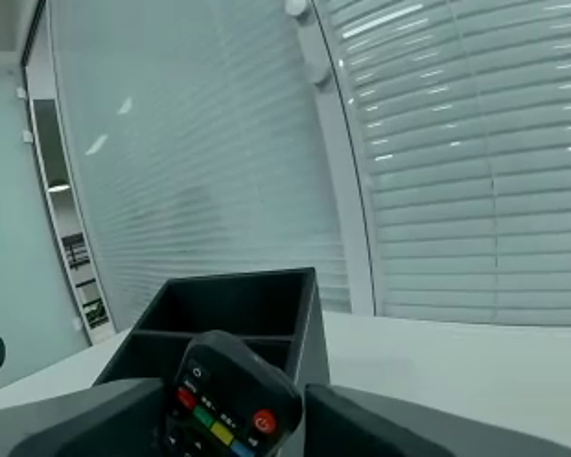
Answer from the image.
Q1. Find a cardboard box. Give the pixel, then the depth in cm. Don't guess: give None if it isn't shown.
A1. None

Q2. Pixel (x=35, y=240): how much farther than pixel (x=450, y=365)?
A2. 124.0 cm

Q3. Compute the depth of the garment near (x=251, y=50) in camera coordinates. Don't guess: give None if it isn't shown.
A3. None

